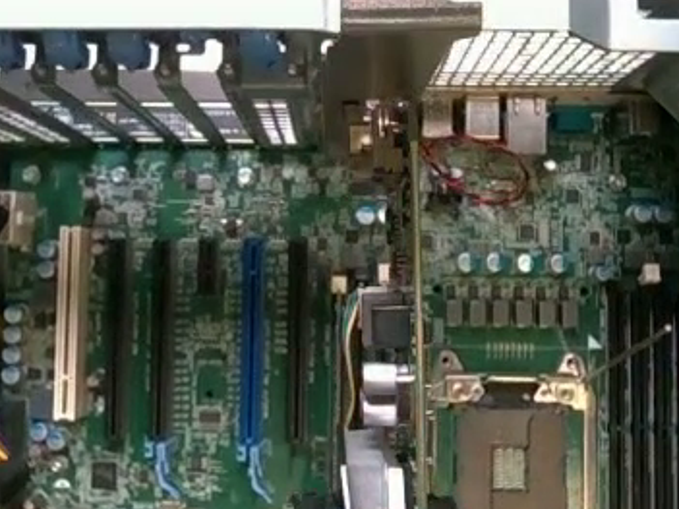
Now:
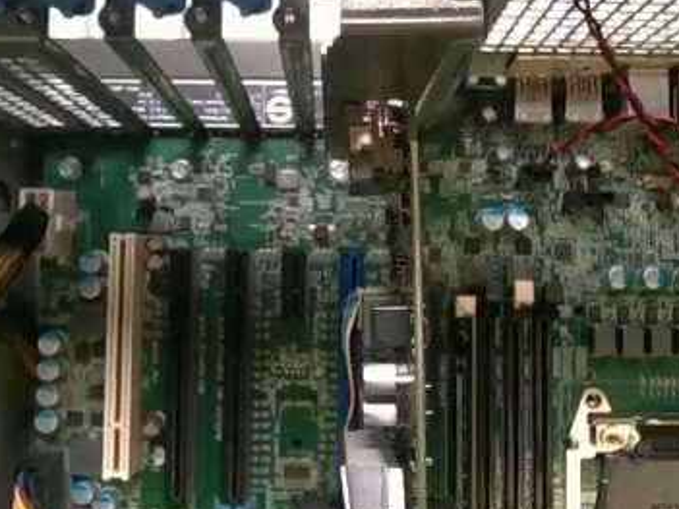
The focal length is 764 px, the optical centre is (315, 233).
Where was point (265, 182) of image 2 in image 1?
[187, 185]
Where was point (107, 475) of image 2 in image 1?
[57, 416]
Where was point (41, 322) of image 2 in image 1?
[8, 296]
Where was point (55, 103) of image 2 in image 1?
[12, 126]
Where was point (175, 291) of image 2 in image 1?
[113, 272]
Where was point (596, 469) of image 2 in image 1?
[448, 416]
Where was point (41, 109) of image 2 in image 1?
[3, 129]
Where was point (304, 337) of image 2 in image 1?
[217, 309]
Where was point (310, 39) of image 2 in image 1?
[182, 86]
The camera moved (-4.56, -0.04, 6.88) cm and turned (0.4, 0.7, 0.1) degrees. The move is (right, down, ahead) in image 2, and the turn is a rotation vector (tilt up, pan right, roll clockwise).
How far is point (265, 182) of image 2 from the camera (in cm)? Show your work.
In image 1: (187, 185)
Lens distortion: small
With the camera's turn undone = (187, 185) rotated by (-0.4, -0.7, -0.1) degrees = (177, 190)
Parallax in x = 177 - 265 = -88 px
Pixels from centre = 177 - 315 = -138 px
Depth = (focal length · move right - pixels from centre · move ahead) / parallax = (764 · (-4.56) - (-138) · 6.88) / (-88) = (-3483.84 - (-949.44)) / (-88) = -2534.4 / (-88) = 28.8 cm
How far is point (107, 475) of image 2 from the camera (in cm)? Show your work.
In image 1: (57, 416)
Lens distortion: small
With the camera's turn undone = (57, 416) rotated by (-0.4, -0.7, -0.1) degrees = (46, 423)
Parallax in x = 46 - 107 = -61 px
Pixels from centre = 46 - 315 = -269 px
Depth = (focal length · move right - pixels from centre · move ahead) / parallax = (764 · (-4.56) - (-269) · 6.88) / (-61) = (-3483.84 - (-1850.72)) / (-61) = -1633.12 / (-61) = 26.8 cm
